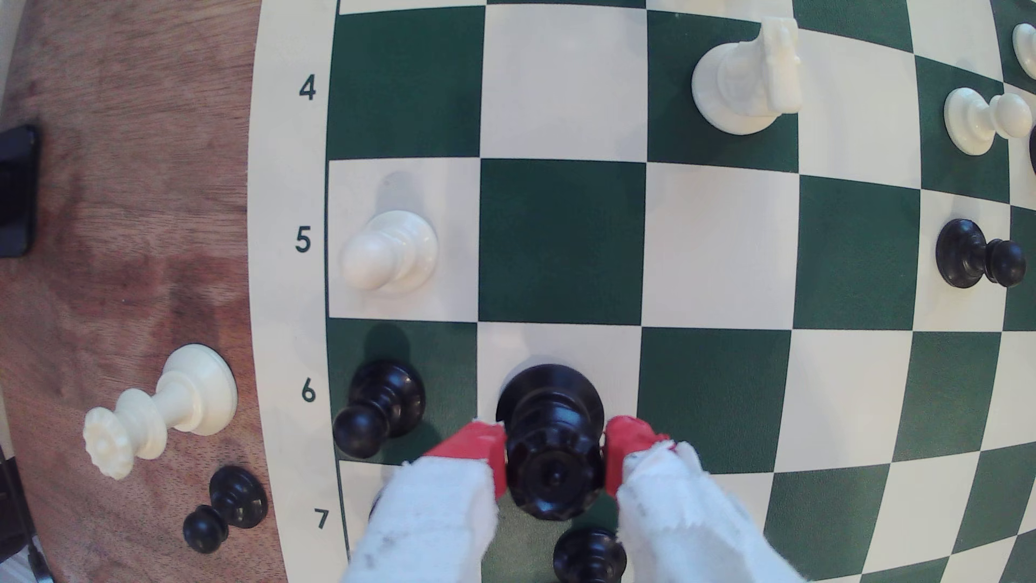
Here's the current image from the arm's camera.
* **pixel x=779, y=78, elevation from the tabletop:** 3.5cm
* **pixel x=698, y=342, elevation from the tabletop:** 0.0cm
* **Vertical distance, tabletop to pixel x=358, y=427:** 2.9cm
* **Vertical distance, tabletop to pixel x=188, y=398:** 1.6cm
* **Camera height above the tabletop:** 14.7cm
